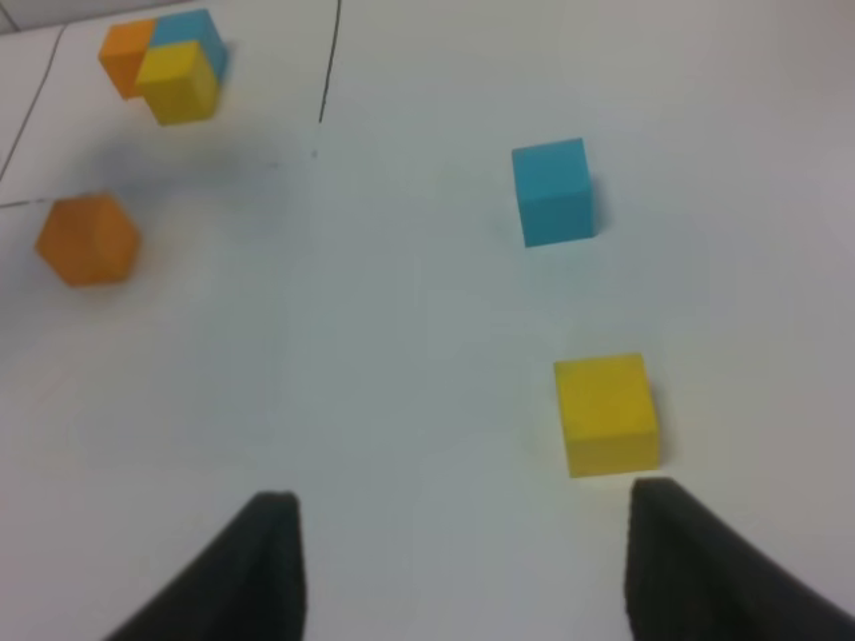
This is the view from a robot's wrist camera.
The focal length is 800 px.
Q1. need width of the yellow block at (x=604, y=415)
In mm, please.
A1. 41 millimetres.

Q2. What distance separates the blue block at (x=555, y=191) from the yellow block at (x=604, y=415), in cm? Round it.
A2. 14 centimetres.

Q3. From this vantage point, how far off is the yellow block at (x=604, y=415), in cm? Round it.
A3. 35 centimetres.

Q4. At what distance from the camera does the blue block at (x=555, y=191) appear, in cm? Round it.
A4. 43 centimetres.

